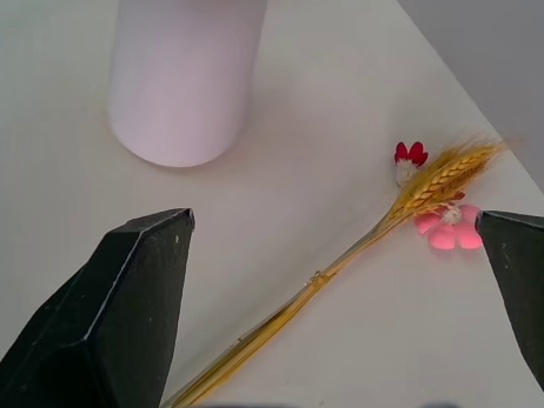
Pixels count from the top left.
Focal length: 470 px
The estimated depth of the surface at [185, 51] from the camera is 201 millimetres.
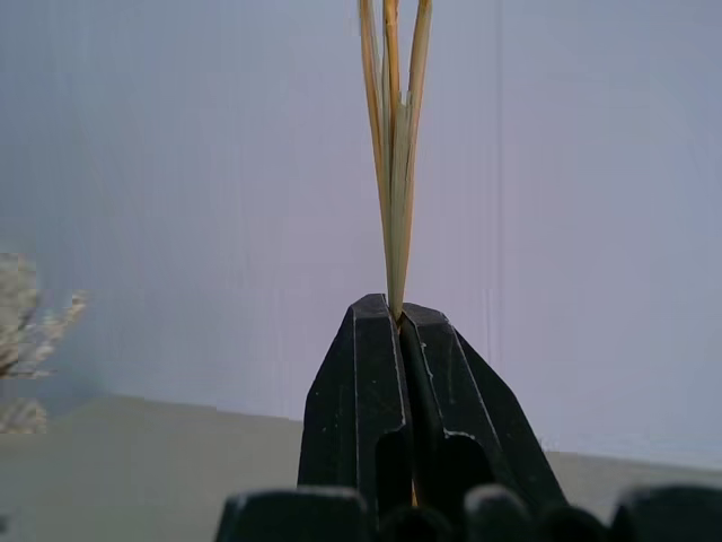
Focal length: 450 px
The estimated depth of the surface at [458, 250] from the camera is 625 millimetres.
